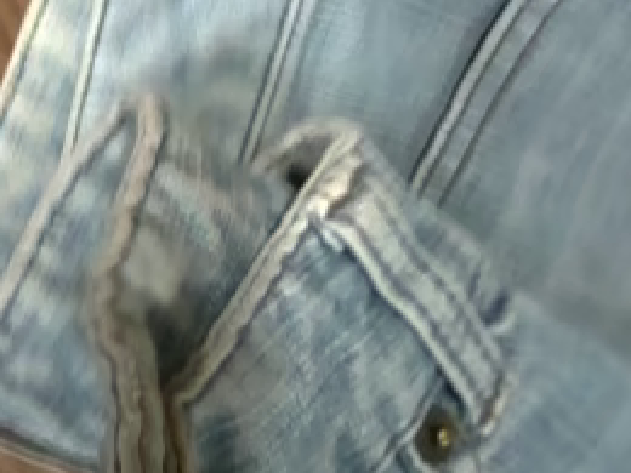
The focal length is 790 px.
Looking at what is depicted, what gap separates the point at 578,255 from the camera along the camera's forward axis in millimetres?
222

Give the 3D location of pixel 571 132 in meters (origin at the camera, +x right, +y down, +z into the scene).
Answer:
(0.057, -0.024, 0.203)

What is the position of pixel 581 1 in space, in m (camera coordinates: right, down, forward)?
(0.055, -0.050, 0.191)

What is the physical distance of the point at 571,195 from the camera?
8.32 inches

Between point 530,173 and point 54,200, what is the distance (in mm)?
112

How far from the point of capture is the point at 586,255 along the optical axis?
22.3 cm

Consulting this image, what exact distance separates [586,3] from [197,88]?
0.287ft

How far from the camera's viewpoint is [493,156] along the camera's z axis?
0.198 meters

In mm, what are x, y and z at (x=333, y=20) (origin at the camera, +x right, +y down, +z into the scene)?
(3, -44, 171)

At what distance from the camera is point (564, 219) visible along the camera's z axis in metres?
0.213

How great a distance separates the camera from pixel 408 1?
176 millimetres

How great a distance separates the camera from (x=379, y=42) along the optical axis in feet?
0.581

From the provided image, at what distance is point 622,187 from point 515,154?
34 mm

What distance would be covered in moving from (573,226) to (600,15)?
0.166 ft

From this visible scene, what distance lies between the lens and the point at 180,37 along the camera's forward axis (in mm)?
160

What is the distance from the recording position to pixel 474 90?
0.189m

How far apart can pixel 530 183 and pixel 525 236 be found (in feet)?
0.048
